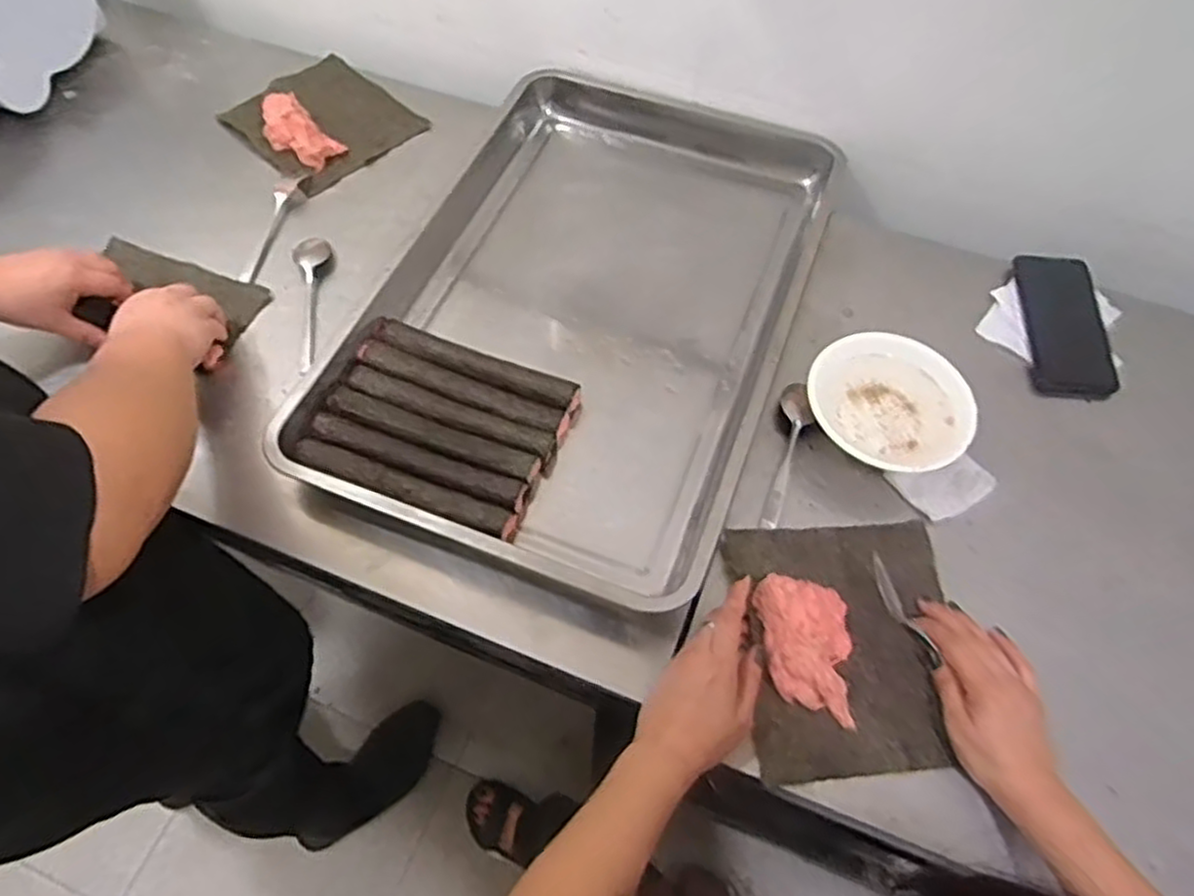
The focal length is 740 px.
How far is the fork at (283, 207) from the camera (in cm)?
81.1
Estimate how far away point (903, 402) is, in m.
0.665
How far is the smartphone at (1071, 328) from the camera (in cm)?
77.0
